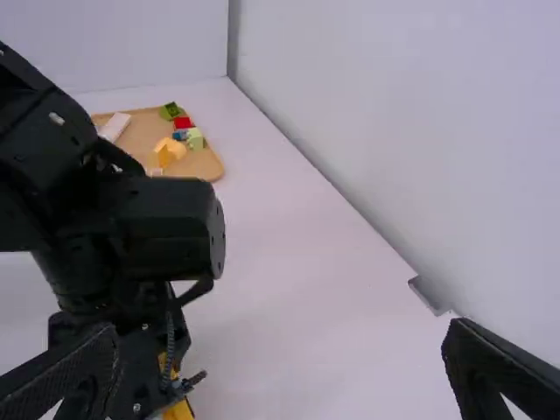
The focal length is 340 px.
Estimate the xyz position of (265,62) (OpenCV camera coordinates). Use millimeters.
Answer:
(-36, -354, 799)

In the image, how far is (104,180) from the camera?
0.707 feet

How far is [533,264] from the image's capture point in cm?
41.3

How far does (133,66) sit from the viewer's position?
79.4 centimetres

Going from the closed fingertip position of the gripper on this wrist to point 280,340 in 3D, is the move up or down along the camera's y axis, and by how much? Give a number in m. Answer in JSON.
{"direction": "down", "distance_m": 0.123}

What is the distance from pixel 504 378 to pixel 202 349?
38.4cm

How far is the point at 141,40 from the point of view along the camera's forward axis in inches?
30.11

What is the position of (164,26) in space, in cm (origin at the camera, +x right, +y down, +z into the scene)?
(-26.3, -42.5, 77.1)

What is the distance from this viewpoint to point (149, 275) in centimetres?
21.9

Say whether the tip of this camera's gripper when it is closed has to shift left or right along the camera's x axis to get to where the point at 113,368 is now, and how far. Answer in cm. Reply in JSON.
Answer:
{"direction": "left", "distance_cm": 4.7}

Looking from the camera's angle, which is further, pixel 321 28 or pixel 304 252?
pixel 321 28

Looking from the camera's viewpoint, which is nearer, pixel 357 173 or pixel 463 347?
pixel 463 347

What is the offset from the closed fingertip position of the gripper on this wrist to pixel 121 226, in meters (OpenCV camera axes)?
(-0.093, -0.028, 0.102)

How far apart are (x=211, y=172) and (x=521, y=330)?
53.3cm

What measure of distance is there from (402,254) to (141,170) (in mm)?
477

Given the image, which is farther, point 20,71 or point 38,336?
point 38,336

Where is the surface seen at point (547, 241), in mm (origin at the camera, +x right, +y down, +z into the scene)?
(309, 31, 394)

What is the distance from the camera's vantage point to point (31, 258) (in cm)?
45.6

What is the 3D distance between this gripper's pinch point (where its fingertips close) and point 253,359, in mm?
342

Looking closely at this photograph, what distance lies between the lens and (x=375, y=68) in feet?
1.76

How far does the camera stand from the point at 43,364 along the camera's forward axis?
0.07 meters

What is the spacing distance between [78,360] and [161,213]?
128 mm

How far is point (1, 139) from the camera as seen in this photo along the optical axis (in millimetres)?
155

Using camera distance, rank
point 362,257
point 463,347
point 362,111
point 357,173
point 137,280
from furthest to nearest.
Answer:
point 357,173, point 362,111, point 362,257, point 137,280, point 463,347

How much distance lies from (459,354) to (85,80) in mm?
894

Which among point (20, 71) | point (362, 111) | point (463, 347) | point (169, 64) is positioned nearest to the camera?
point (463, 347)

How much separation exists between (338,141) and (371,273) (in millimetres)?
266
